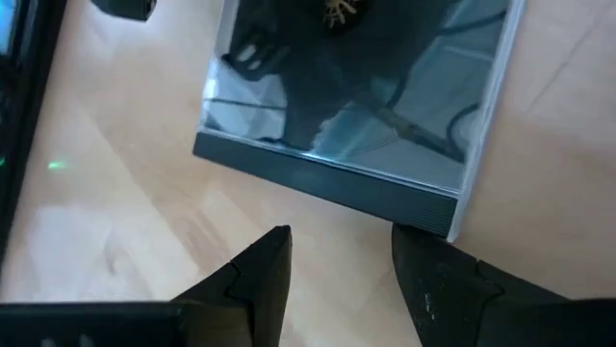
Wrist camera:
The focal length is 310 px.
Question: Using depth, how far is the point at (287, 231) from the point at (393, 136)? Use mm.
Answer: The distance is about 48mm.

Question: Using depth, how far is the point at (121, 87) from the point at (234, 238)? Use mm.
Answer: The distance is about 159mm.

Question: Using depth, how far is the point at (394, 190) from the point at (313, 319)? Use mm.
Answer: The distance is about 64mm.

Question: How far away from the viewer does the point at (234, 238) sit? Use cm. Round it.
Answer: The camera is 16cm from the point at (234, 238).

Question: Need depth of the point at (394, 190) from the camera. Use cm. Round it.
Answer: Roughly 11cm.

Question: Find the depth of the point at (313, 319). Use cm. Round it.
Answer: It's about 13cm away.

